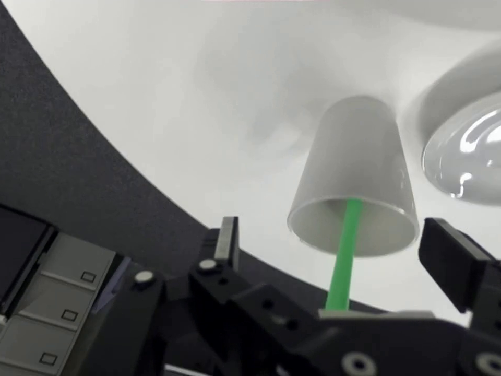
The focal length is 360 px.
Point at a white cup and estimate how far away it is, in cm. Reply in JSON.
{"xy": [355, 168], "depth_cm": 22.9}
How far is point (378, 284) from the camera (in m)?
0.583
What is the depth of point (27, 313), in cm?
253.7
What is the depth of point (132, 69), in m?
0.310
